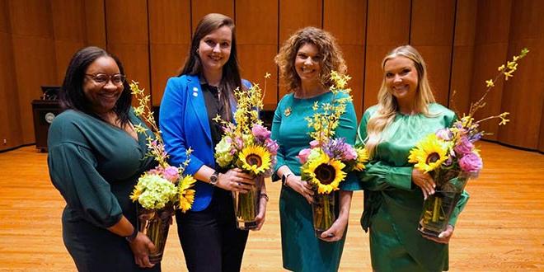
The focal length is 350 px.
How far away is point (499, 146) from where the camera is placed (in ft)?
24.4

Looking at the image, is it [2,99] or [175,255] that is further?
[2,99]

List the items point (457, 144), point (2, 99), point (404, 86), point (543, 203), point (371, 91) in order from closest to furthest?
point (457, 144) → point (404, 86) → point (543, 203) → point (2, 99) → point (371, 91)

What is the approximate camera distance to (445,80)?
8750 mm

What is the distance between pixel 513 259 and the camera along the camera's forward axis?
280 centimetres

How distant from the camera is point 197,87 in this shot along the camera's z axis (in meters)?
1.48

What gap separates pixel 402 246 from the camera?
150cm

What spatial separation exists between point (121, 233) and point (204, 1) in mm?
8007

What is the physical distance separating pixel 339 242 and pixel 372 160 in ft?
1.29

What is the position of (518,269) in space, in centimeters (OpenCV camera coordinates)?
(186, 101, 266)

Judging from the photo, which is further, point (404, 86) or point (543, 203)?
point (543, 203)

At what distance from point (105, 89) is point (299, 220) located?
0.96 m

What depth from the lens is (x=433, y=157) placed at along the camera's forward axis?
4.03 ft

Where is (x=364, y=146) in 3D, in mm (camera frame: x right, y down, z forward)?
(407, 45, 1542)

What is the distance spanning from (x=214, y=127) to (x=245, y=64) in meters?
7.45

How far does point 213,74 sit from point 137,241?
29.1 inches

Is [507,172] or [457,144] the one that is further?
[507,172]

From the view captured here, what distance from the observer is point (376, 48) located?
856 centimetres

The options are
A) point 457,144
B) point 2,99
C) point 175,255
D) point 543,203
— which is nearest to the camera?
point 457,144

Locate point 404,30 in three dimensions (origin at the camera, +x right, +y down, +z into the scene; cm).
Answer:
(321, -255, 853)

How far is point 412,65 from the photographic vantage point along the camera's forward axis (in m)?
1.48

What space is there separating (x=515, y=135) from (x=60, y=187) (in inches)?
325

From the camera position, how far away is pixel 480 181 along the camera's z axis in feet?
15.9
